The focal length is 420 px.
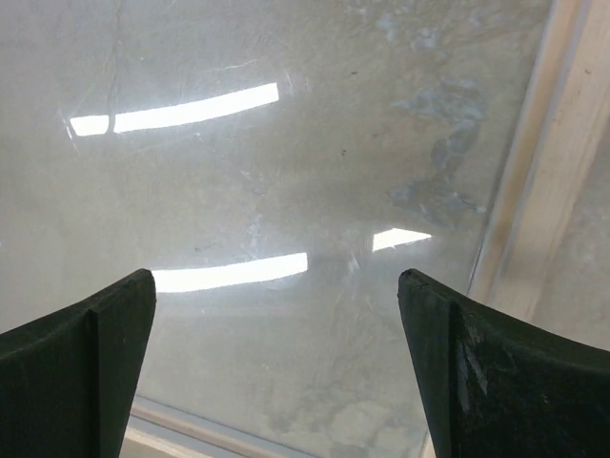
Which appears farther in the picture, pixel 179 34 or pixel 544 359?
pixel 179 34

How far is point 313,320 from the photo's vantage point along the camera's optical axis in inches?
8.31

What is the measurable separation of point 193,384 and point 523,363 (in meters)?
0.23

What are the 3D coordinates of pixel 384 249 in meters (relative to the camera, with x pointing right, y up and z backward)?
(0.035, -0.009, -0.184)

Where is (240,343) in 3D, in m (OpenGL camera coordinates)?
(-0.037, -0.065, -0.232)

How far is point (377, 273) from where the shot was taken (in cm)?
19.0

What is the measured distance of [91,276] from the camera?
246 mm

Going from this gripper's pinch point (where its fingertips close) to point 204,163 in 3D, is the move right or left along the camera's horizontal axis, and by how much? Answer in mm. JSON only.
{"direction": "left", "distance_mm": 37}

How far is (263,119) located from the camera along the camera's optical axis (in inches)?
6.92

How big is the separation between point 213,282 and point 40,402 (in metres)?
0.14

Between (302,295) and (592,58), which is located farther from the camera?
(302,295)

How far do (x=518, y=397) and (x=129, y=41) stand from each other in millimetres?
192

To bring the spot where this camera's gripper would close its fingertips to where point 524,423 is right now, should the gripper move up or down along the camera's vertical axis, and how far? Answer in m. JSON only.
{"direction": "down", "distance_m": 0.017}

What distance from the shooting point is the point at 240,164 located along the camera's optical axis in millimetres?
188

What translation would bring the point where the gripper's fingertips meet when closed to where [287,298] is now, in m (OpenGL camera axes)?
(0.001, -0.017, -0.061)

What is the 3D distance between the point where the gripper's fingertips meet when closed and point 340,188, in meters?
0.05

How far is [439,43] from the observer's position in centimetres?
14.7

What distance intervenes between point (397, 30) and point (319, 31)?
0.03m

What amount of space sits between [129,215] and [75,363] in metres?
0.14

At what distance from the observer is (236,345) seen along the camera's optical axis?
9.19 inches

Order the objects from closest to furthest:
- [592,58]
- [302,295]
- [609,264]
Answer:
[592,58] → [609,264] → [302,295]

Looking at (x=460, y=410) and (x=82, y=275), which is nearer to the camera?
(x=460, y=410)

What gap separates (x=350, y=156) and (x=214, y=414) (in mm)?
193

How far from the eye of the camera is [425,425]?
21.7 cm

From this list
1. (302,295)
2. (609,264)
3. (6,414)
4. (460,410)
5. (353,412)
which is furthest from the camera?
(353,412)

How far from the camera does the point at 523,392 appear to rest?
0.08 meters

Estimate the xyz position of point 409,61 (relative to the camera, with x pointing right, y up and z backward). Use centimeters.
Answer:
(3.7, 6.0, -15.2)
